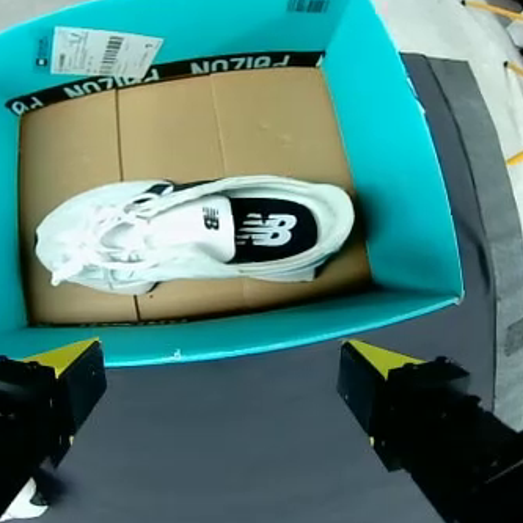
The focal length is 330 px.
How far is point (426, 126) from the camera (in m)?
0.199
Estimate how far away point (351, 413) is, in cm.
31.5
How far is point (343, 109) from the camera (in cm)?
33.5
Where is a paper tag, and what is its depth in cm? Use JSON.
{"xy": [82, 51], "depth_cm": 27.5}
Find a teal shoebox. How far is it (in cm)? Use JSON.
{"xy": [222, 25], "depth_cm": 28.0}
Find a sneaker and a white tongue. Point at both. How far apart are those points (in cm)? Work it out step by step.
Sneaker: at (124, 237), depth ≈ 25.4 cm
White tongue: at (201, 223), depth ≈ 25.0 cm
Gap across the image ≈ 6.3 cm
Depth gap = 25.4 − 25.0 = 0.4 cm
Total distance = √(gap across the image² + depth gap²) = √(6.3² + 0.4²) = 6.3 cm
